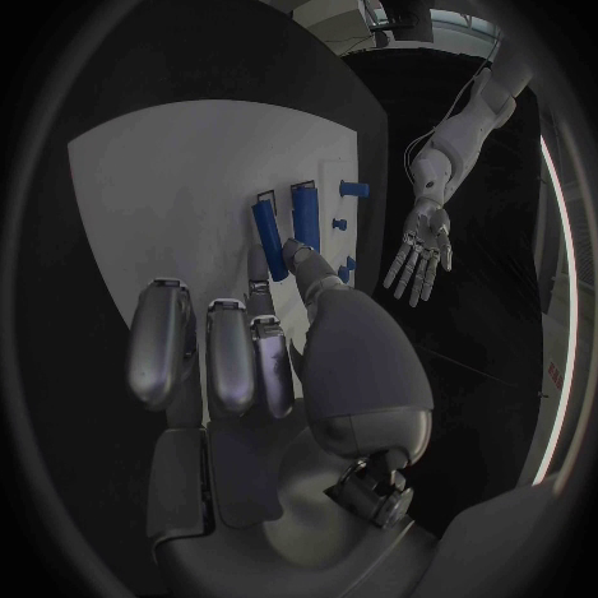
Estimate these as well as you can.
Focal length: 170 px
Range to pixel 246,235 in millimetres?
143

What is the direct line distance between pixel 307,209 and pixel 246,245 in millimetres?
65

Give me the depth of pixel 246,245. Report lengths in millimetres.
146

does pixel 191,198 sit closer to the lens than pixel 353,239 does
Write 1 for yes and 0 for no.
1

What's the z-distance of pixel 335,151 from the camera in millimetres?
229

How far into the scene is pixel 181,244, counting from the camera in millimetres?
100

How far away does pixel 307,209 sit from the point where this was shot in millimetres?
160

